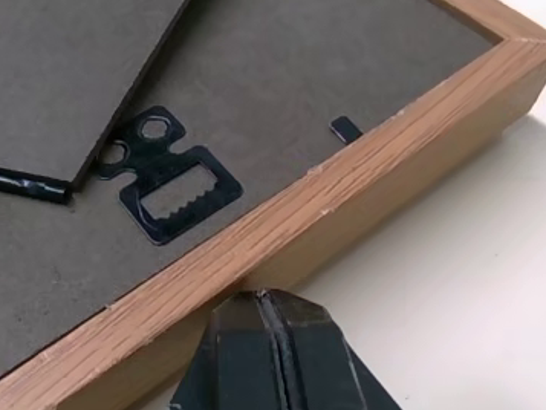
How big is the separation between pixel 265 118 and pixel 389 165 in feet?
0.087

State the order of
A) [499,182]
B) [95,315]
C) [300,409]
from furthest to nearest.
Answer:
[499,182]
[95,315]
[300,409]

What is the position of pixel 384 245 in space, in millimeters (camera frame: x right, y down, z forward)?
(24, 9, 134)

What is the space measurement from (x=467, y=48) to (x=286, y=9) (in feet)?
0.133

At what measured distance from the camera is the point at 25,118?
0.122 metres

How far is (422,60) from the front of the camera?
0.134m

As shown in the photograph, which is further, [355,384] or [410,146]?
[410,146]

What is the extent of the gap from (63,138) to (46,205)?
16 millimetres

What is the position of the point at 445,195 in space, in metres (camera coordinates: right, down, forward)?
(0.039, -0.002, 0.142)

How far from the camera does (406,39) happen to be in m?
0.139

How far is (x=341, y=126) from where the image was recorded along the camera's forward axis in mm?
122

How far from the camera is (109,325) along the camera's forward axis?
0.304 ft

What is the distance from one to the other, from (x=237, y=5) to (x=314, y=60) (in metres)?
0.026

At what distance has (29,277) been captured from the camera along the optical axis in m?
0.099

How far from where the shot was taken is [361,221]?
0.124 meters

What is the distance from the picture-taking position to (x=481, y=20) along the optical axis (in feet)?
0.455

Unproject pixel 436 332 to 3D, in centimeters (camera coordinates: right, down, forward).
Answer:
(3.2, 2.5, 12.1)

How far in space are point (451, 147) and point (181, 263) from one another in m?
0.064

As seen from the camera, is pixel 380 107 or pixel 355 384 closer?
pixel 355 384

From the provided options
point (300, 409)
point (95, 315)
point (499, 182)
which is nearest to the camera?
point (300, 409)

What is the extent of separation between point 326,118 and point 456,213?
0.126ft

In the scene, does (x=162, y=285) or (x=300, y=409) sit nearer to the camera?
(x=300, y=409)

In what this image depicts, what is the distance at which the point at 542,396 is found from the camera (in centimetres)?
11.4
